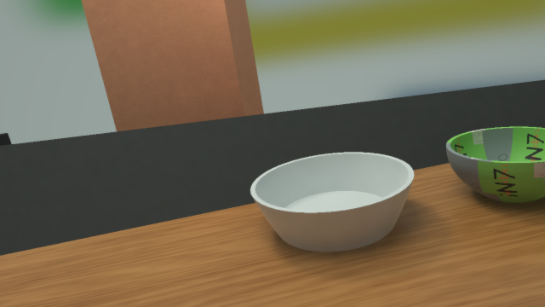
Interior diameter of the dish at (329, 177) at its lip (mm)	106 millimetres
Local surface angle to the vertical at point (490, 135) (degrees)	5°
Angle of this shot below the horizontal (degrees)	16°
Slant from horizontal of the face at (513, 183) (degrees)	67°
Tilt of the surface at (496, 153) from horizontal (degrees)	59°
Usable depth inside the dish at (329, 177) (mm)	28 millimetres
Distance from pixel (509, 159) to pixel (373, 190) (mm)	110 millimetres
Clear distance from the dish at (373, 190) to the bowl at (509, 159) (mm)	31 millimetres
